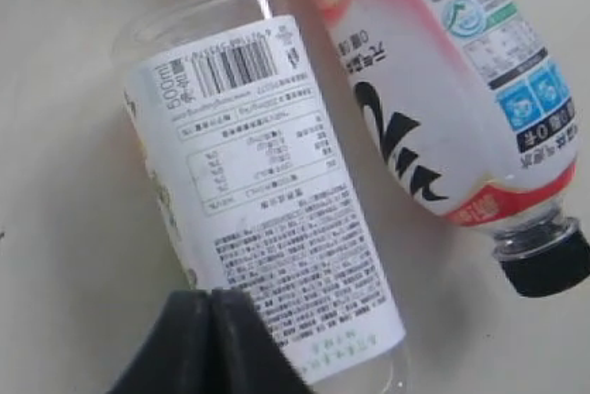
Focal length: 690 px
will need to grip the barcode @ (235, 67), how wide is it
0.012 m
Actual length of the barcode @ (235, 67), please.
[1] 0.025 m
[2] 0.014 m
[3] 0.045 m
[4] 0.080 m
1
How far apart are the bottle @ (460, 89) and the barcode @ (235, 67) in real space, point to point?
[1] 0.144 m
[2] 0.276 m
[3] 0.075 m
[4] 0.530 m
3
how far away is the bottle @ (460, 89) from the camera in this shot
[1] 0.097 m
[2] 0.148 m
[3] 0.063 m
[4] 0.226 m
4
